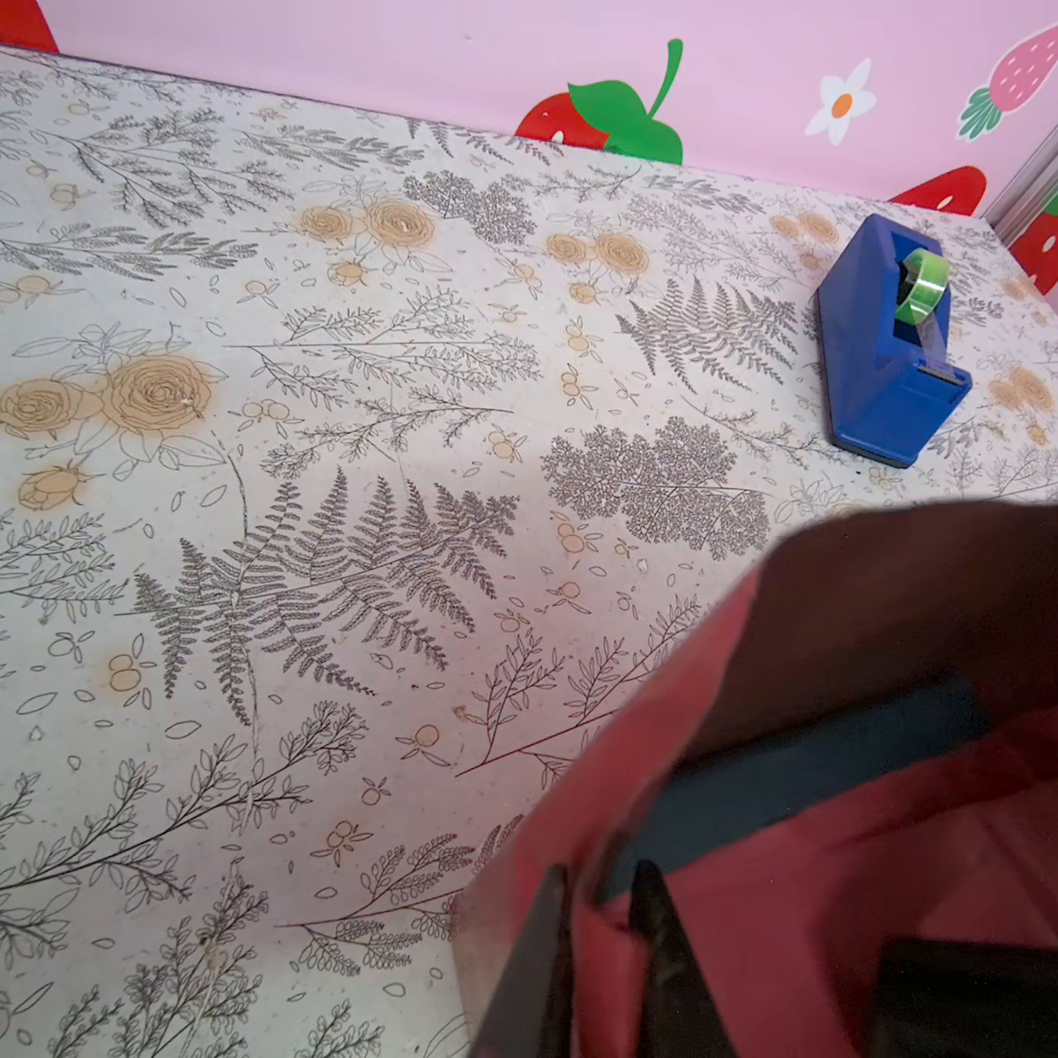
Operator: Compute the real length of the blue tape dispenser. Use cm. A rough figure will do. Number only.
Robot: 16
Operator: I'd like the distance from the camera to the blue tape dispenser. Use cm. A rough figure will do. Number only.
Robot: 35
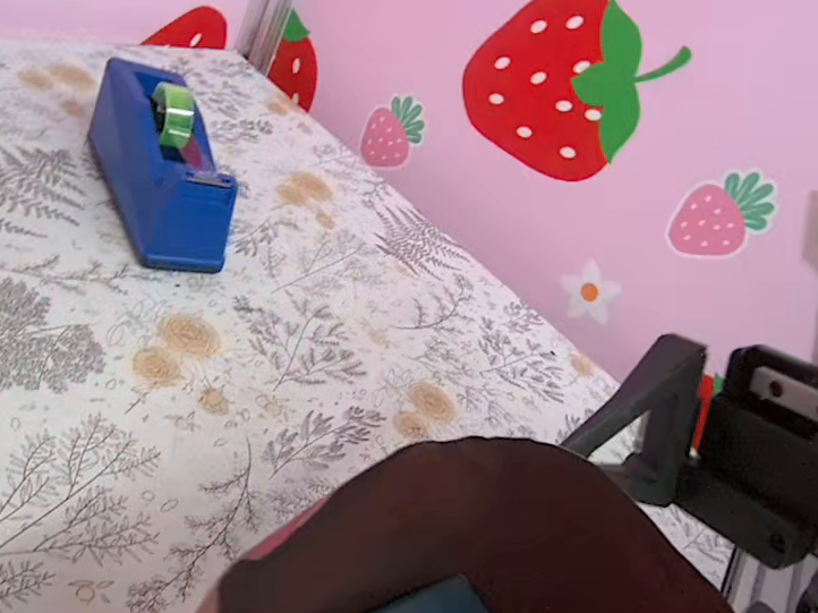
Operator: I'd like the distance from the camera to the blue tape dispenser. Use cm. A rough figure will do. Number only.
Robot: 49
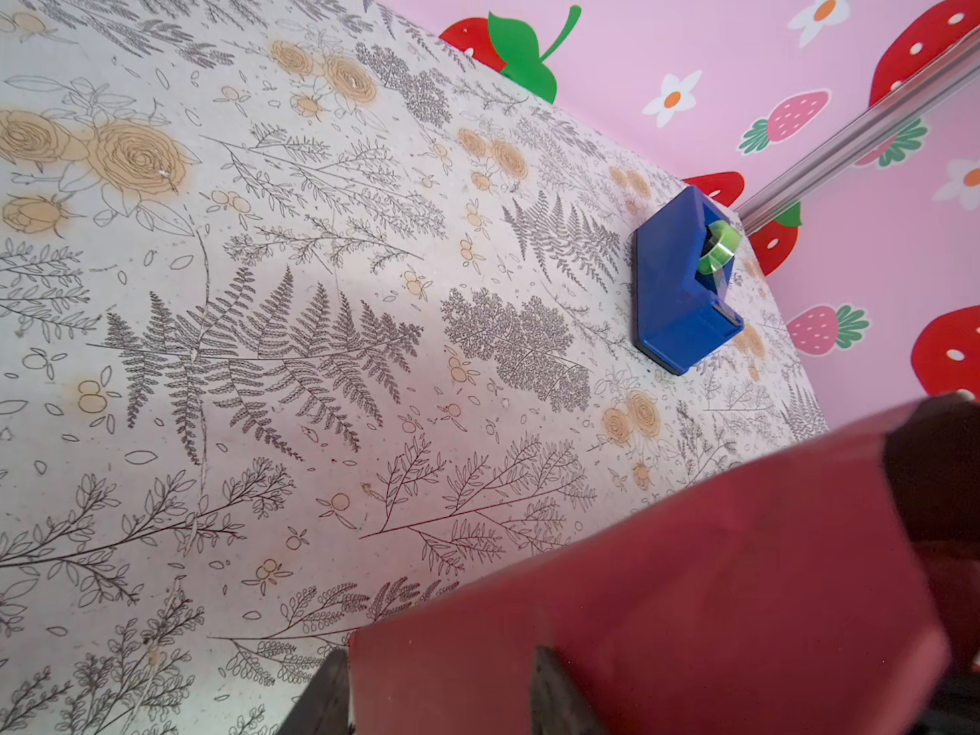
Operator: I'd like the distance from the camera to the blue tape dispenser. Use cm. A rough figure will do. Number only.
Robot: 39
